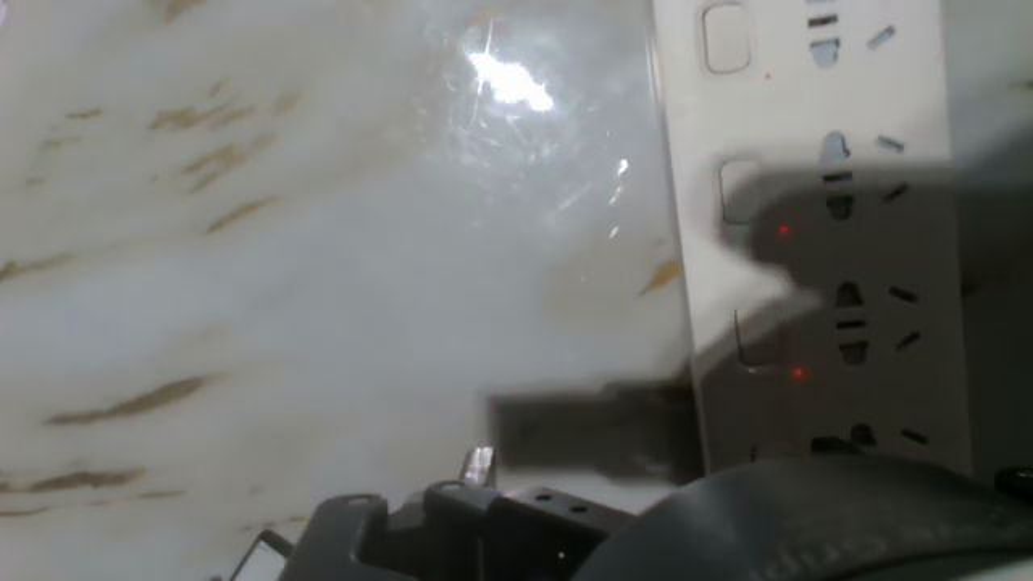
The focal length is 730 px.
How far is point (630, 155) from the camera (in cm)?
23.5
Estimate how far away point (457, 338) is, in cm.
25.1
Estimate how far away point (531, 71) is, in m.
0.23
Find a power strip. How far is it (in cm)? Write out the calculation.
Pixel: (804, 86)
Opposite edges: (684, 245), (952, 226)
Size in the image = sqrt((952 - 684)**2 + (245 - 226)**2) = 269 px
Physical size ~ 7.3 cm
Distance = focal length * physical size / size in the image = 730 * 7.3 / 269 = 19.8 cm
